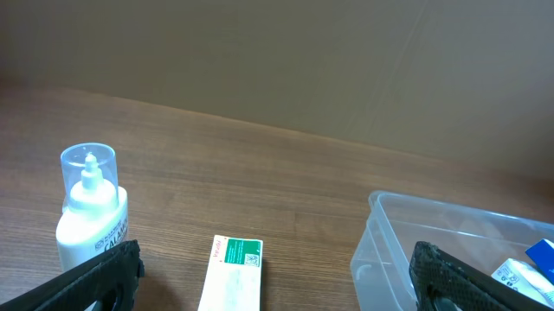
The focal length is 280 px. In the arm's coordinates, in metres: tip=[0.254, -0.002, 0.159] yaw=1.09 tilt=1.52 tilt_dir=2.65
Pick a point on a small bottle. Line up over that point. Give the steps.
Small bottle: pixel (91, 230)
Going straight down, the gripper lands: below the picture
Offset right in the picture: about -0.108 m
Offset up in the picture: about 0.070 m
Picture right, in the arm's axes = (cos(yaw), sin(yaw)) = (cos(1.09), sin(1.09)) = (0.462, 0.887)
Picture up, in the arm's axes = (-sin(yaw), cos(yaw)) = (-0.887, 0.462)
Move = offset right * picture right + offset up * picture up = -0.108 * (0.462, 0.887) + 0.070 * (-0.887, 0.462) = (-0.112, -0.063) m
Goal = tip + move = (0.254, -0.002) + (-0.112, -0.063) = (0.142, -0.065) m
Distance to move = sqrt((-0.112)^2 + (-0.063)^2) = 0.129 m
Lined up already (within 0.02 m)? 0.129 >= 0.02, so no
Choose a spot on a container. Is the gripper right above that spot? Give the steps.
Container: pixel (486, 237)
Going straight down, the gripper lands: below the picture
Offset right in the picture: about 0.268 m
Offset up in the picture: about 0.167 m
Picture right, in the arm's axes = (cos(yaw), sin(yaw)) = (cos(1.09), sin(1.09)) = (0.462, 0.887)
Picture up, in the arm's axes = (-sin(yaw), cos(yaw)) = (-0.887, 0.462)
Move = offset right * picture right + offset up * picture up = 0.268 * (0.462, 0.887) + 0.167 * (-0.887, 0.462) = (-0.024, 0.315) m
Goal = tip + move = (0.254, -0.002) + (-0.024, 0.315) = (0.230, 0.313) m
Distance to move = sqrt((-0.024)^2 + 0.315^2) = 0.316 m
Lined up (within 0.02 m)? 0.316 >= 0.02, so no
